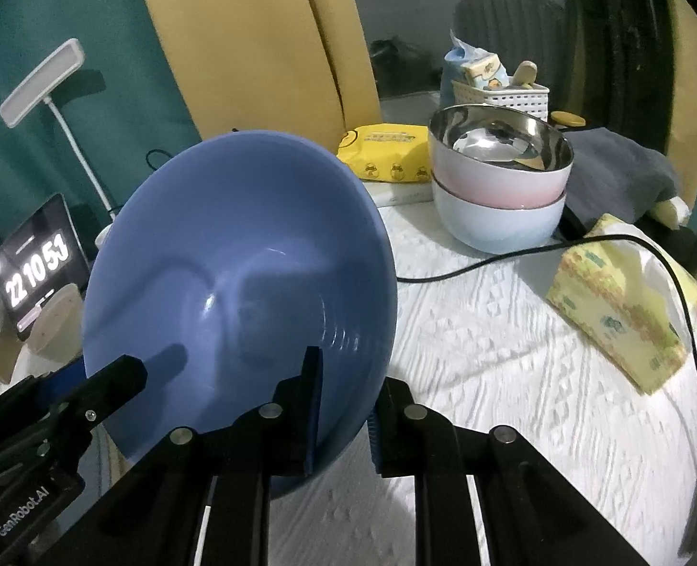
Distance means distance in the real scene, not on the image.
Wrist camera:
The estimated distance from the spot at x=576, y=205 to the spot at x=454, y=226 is 127 mm.
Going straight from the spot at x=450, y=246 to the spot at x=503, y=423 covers 162 mm.
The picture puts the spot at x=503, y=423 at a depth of 144 mm.
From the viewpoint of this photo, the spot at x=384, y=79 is 513 mm away.
